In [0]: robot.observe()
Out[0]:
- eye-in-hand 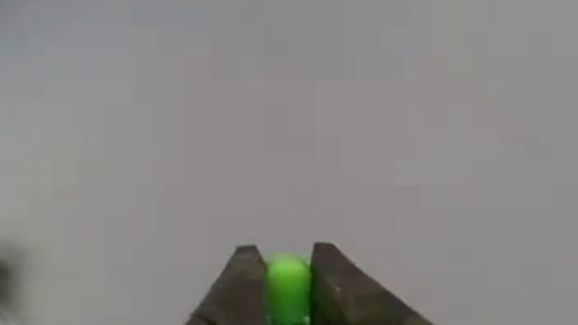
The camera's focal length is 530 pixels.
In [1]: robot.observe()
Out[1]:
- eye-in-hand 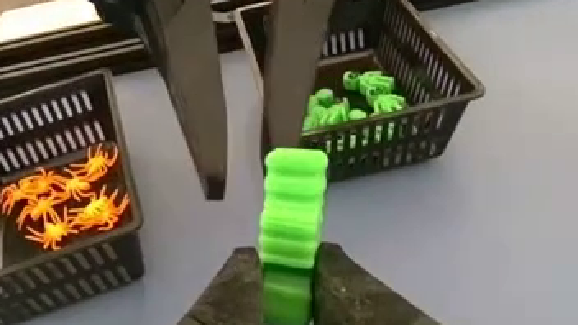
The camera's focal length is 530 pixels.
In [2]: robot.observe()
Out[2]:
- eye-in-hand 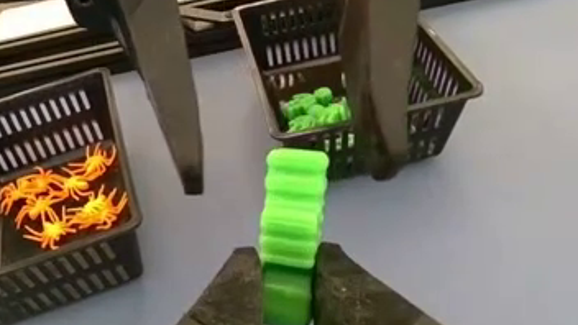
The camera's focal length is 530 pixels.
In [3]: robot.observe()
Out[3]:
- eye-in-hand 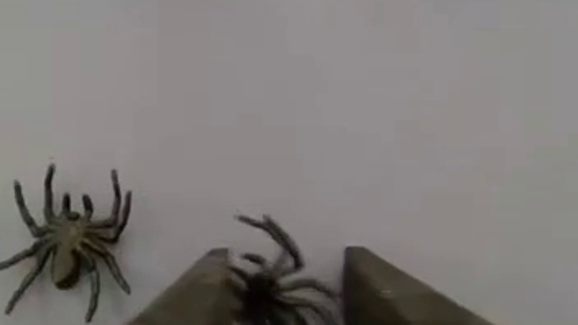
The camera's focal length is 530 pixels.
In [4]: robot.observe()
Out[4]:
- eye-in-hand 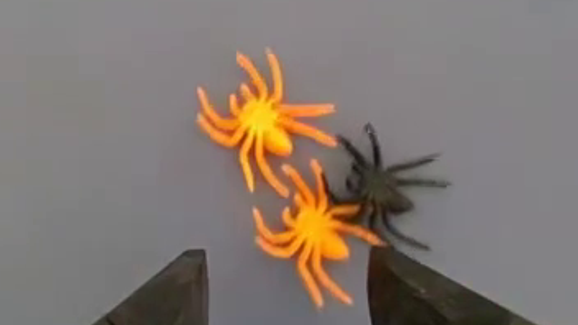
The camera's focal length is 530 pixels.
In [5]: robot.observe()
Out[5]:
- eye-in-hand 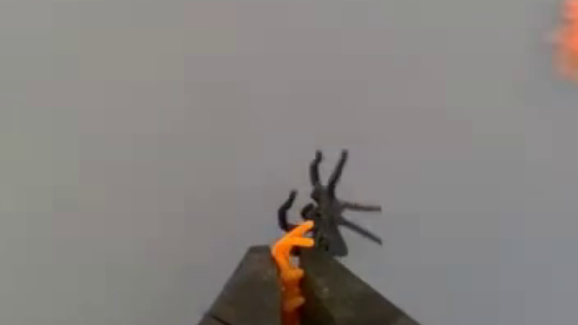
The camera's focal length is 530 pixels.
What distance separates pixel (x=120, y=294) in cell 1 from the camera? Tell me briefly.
I'd say 27.6 centimeters.
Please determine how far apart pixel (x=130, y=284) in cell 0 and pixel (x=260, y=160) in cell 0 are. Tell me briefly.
Close to 6.6 centimeters.
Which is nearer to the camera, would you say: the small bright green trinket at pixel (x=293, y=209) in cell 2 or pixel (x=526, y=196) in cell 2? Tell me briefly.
The small bright green trinket at pixel (x=293, y=209) in cell 2 is nearer.
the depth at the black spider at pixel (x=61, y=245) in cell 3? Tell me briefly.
11.0 centimeters.
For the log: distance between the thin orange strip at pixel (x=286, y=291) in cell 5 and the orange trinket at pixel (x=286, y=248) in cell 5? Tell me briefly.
Roughly 1.8 centimeters.
